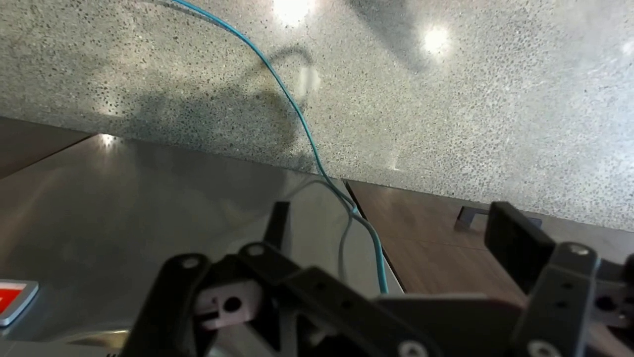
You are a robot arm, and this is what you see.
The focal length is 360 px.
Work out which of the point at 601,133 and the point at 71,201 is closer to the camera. That's the point at 71,201.
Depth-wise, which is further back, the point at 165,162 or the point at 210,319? It's the point at 165,162.
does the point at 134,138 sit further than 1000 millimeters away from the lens No
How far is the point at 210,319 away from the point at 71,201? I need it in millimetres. I'd say 523 millimeters.
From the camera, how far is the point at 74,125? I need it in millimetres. Its depth is about 900 millimeters.
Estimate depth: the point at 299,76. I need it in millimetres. It's roughly 916 millimeters from the lens.
